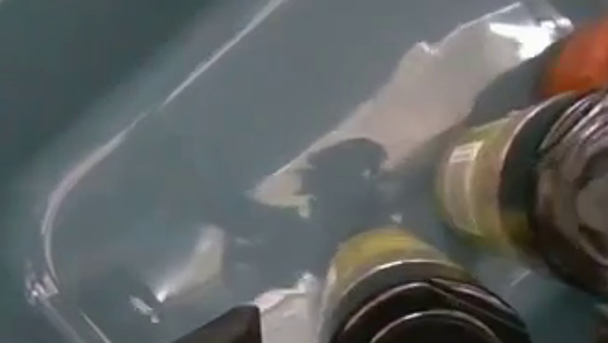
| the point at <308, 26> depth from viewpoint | 225 mm |
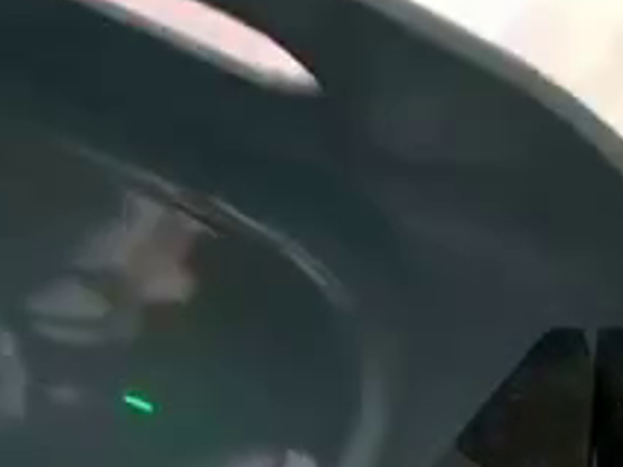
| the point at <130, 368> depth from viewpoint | 194 mm |
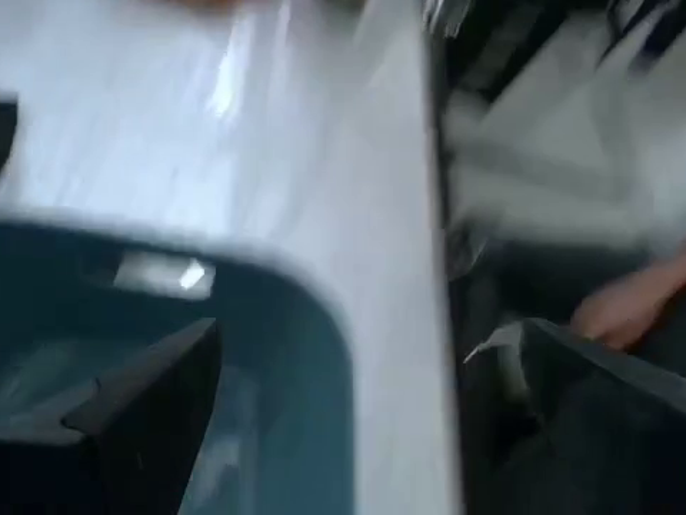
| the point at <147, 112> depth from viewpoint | 347 mm |
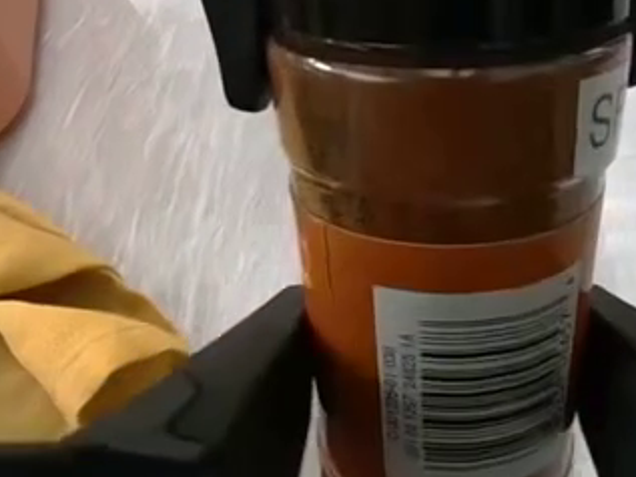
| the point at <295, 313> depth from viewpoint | 92 mm |
